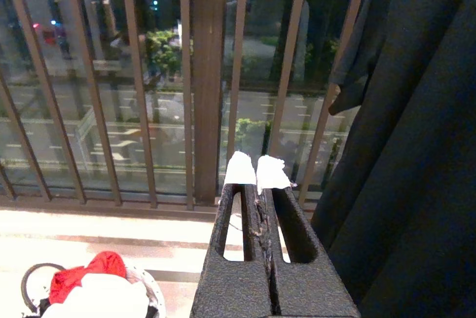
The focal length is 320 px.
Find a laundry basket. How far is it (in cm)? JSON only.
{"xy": [154, 305], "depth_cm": 86.2}
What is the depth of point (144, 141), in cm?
97.0
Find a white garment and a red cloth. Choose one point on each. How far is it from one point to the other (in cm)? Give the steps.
White garment: pixel (94, 317), depth ~ 72.2 cm
Red cloth: pixel (80, 275), depth ~ 86.6 cm
Difference in the image plane ~ 11.2 cm
Depth difference = 86.6 - 72.2 = 14.4 cm
Total distance = sqrt(difference in the image plane**2 + depth difference**2) = sqrt(11.2**2 + 14.4**2) = 18.2 cm
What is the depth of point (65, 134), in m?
0.959
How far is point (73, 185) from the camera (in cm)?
111.9
